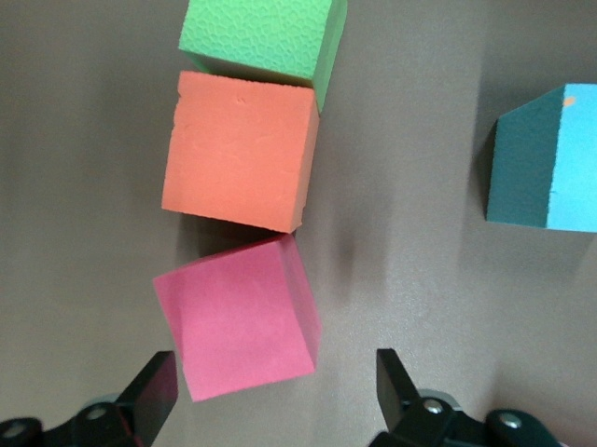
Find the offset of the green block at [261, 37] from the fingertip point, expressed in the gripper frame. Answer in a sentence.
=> It needs 0.5 cm to the left, 13.9 cm up and 0.3 cm forward.
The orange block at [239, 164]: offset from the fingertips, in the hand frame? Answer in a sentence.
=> Head 1.5 cm to the left, 8.6 cm up and 0.0 cm forward.
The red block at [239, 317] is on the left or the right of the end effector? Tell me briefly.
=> Hmm, left.
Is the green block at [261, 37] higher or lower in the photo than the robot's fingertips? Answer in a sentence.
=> In the photo, the green block at [261, 37] appears higher than the robot's fingertips.
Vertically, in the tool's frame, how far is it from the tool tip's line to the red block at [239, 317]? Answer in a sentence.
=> Move 2.2 cm up.
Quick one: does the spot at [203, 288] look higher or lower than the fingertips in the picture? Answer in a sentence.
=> In the picture, the spot at [203, 288] appears higher than the fingertips.
